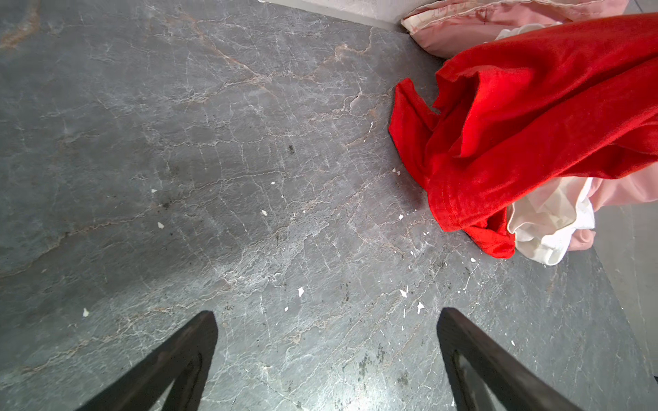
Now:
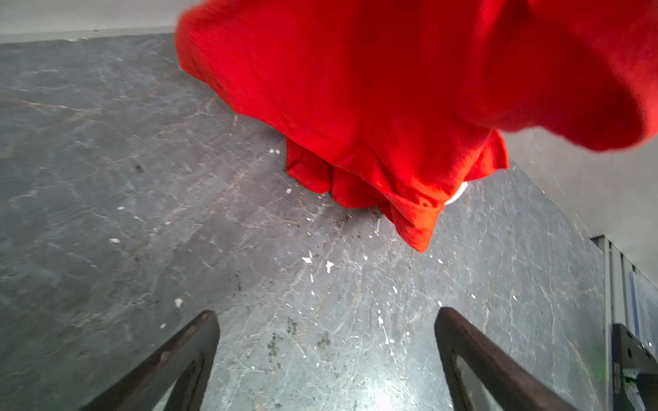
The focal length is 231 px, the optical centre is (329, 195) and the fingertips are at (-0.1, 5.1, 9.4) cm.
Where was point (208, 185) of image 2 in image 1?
[340, 187]
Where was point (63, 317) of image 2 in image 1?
[219, 269]
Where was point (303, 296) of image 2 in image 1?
[395, 328]
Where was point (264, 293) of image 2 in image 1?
[365, 312]
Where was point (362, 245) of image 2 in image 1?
[450, 297]
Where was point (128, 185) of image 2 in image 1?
[281, 162]
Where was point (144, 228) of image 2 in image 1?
[286, 210]
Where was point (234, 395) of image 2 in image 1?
[327, 398]
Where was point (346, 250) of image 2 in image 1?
[437, 297]
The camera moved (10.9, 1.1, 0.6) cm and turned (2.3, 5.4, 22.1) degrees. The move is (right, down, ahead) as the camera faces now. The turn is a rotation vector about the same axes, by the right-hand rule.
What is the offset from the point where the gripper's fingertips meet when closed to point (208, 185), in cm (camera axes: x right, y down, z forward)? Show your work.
Same point in image 1: (340, 187)
Lens distortion: small
Corrected for the turn = (340, 187) rotated by (-2.3, -5.4, -22.1) degrees = (317, 197)
Shift in x = 317 − 208 = 109 px
Pixels from centre = 317 − 329 = -12 px
Depth = (focal length × move right − pixels from centre × move ahead) / shift = (231 × 10.9 − (-12) × 0.6) / 109 = (2517.9 − (-7.2)) / 109 = 2525.1 / 109 = 23.2 cm
Right of the camera = (x − centre x) × depth / focal length = (208 − 329) × 23.2 / 231 = -12.2 cm
Down from the camera = (y − centre y) × depth / focal length = (185 − 195) × 23.2 / 231 = -1.0 cm
From the fingertips = (right, down, depth) − fingertips = (-12.2, -1.0, 23.2) − (-0.1, 5.1, 9.4) = (-12.1, -6.1, 13.8) cm
Between the fingers? no
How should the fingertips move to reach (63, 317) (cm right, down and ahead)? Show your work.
Same point in image 1: (219, 269)
Lens distortion: small
Corrected for the turn = (219, 269) rotated by (-2.3, -5.4, -22.1) degrees = (230, 326)
Shift in x = 230 − 63 = 167 px
Pixels from centre = 230 − 329 = -99 px
Depth = (focal length × move right − pixels from centre × move ahead) / shift = (231 × 10.9 − (-99) × 0.6) / 167 = (2517.9 − (-59.4)) / 167 = 2577.3 / 167 = 15.4 cm
Right of the camera ≈ -17.8 cm
Down from the camera ≈ 7.7 cm
From the fingertips = (right, down, depth) − fingertips = (-17.8, 7.7, 15.4) − (-0.1, 5.1, 9.4) = (-17.7, 2.6, 6.0) cm
Between the fingers? no
